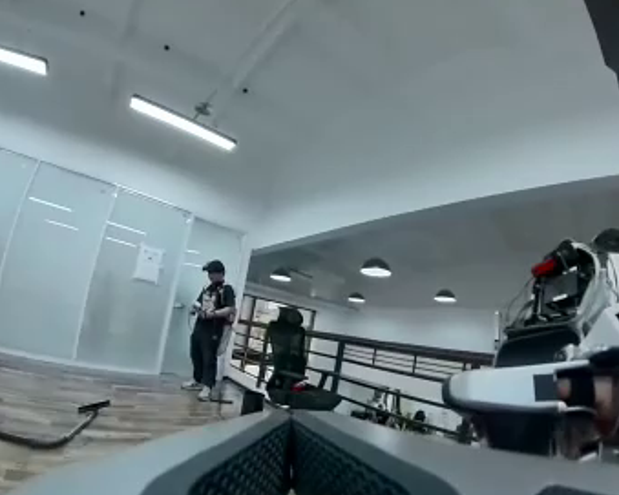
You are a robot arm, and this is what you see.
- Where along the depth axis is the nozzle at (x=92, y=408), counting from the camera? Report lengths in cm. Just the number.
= 164.8
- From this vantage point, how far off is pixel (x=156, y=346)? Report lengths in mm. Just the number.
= 3404
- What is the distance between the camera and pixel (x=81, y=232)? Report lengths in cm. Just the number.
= 292.9
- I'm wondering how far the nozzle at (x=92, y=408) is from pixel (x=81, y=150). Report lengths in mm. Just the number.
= 3282
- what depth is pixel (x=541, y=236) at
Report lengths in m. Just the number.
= 4.586
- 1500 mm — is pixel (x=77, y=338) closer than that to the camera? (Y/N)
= N.
